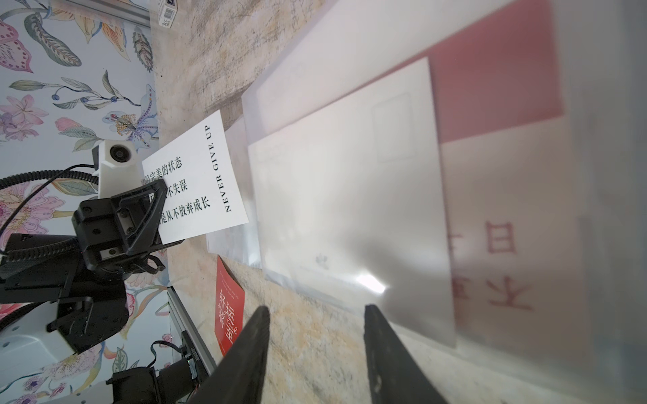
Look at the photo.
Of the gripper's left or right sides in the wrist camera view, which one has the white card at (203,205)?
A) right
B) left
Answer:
B
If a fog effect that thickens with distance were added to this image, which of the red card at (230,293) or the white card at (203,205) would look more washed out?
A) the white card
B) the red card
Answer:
B
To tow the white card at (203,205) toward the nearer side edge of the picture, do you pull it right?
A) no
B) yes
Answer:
A
